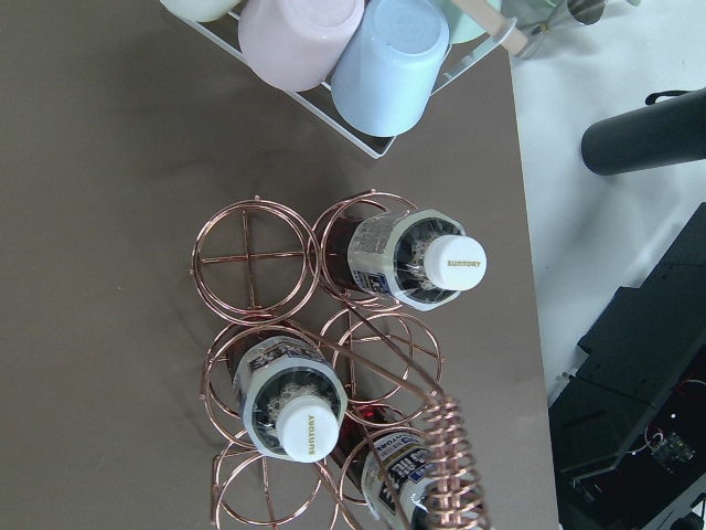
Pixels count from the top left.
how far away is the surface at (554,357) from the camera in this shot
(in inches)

26.1in

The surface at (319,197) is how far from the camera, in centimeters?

47.8cm

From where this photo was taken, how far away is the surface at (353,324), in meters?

0.490m

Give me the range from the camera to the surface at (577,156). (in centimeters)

66.3cm

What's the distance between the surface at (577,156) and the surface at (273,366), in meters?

0.535m

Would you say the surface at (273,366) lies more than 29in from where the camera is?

no

